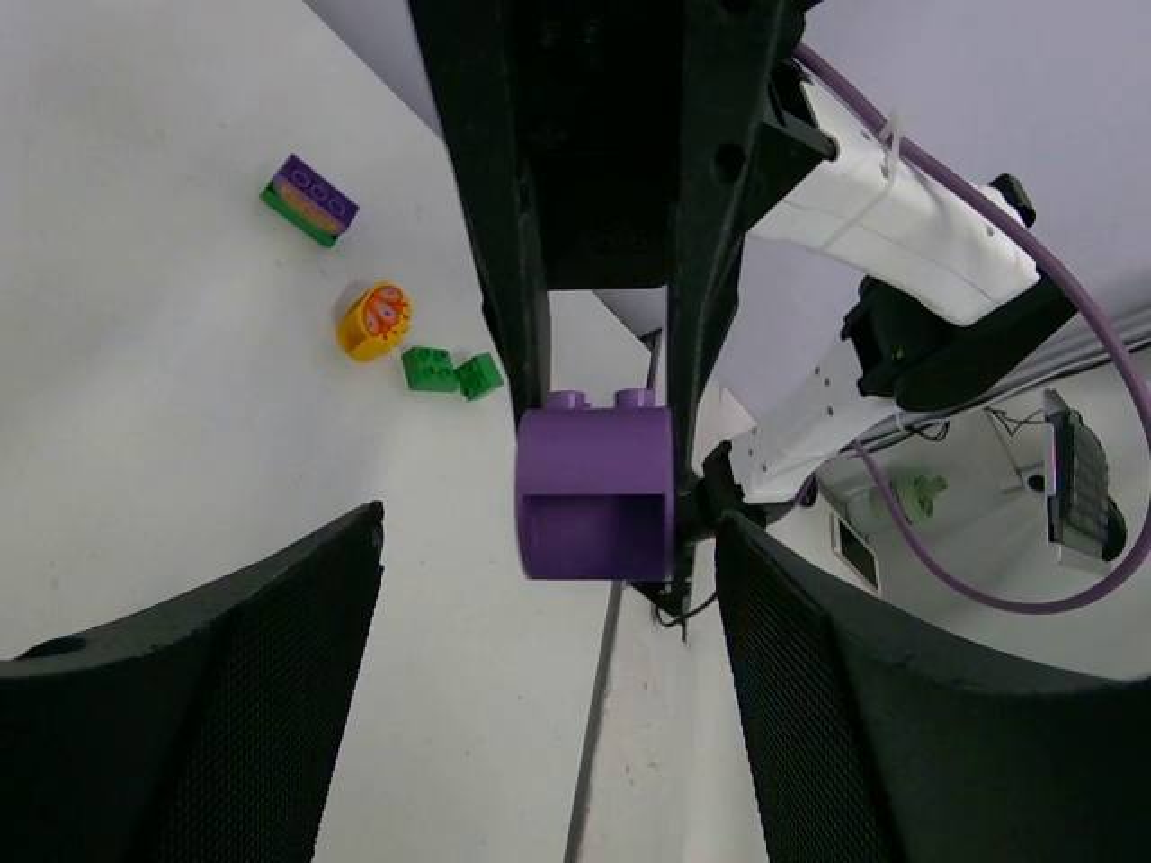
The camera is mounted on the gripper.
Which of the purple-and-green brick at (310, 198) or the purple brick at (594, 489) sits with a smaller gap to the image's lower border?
the purple brick
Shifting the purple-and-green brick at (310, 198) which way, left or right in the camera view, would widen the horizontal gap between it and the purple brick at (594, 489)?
left
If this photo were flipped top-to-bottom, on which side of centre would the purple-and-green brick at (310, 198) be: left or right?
left
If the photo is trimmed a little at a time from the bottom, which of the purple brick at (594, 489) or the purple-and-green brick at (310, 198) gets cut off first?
the purple brick
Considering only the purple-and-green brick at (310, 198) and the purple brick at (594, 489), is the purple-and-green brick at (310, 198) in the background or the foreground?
the background
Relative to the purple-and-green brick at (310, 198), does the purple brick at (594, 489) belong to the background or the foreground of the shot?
the foreground
